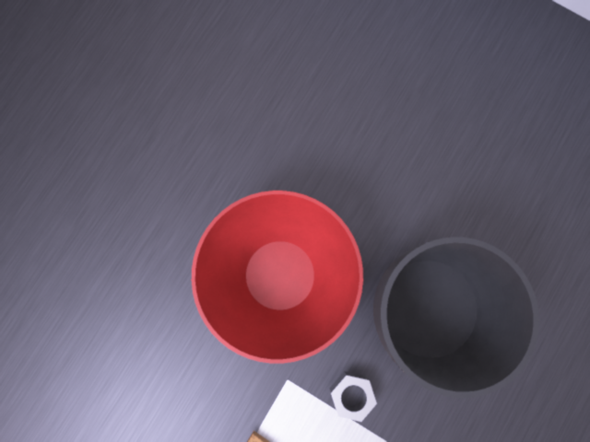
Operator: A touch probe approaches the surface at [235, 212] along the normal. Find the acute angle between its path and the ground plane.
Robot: Around 17 deg
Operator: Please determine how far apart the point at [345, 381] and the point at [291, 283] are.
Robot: Around 9.0cm
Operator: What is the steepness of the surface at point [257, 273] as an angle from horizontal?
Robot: Around 0 deg
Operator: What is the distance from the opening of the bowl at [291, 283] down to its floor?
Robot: Around 6.1cm
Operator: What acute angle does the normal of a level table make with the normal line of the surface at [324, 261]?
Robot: Around 59 deg
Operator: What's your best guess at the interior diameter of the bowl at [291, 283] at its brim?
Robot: Around 11.7cm
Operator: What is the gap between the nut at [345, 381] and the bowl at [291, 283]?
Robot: Around 4.9cm
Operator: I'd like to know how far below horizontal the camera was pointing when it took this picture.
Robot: Around 83 deg
